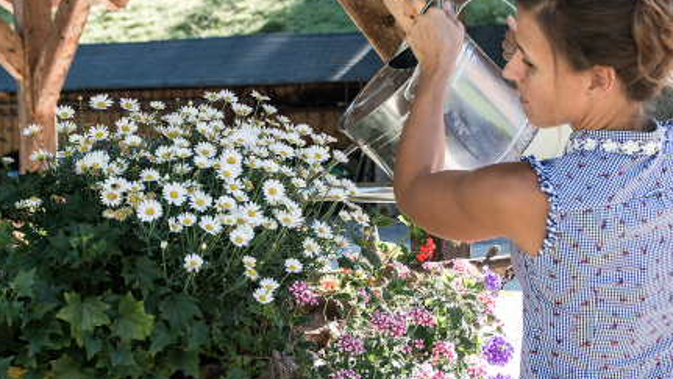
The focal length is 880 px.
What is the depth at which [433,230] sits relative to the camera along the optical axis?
117cm

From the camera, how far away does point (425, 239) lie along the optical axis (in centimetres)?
232

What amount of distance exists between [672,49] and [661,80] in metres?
0.05

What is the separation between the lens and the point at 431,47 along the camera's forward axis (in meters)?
1.27

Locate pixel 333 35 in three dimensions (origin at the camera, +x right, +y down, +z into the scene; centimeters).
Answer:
(-4, -253, 1433)

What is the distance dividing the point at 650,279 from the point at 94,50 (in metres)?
14.7

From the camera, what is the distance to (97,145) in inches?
73.6

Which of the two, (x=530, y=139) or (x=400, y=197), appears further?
(x=530, y=139)

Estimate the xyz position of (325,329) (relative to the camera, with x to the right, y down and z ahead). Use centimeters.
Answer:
(-2, 31, 193)

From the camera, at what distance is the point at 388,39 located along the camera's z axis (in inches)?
111

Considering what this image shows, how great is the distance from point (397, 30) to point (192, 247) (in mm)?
1525

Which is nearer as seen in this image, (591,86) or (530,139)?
(591,86)

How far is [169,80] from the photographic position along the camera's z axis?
12.9m

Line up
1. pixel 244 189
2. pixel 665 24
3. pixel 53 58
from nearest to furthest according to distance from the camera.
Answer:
pixel 665 24
pixel 244 189
pixel 53 58

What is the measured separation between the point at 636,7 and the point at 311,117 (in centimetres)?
1255

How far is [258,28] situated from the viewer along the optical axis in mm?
21251

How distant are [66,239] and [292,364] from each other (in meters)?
0.58

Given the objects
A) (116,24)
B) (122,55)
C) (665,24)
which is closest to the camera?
(665,24)

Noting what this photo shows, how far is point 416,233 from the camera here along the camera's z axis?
2.30 m

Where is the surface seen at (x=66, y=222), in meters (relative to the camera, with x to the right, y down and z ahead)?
(-0.48, 0.06, 1.60)

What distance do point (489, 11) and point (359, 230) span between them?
59.2 ft

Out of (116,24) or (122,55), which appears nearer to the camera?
(122,55)

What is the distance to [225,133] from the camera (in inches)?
68.3
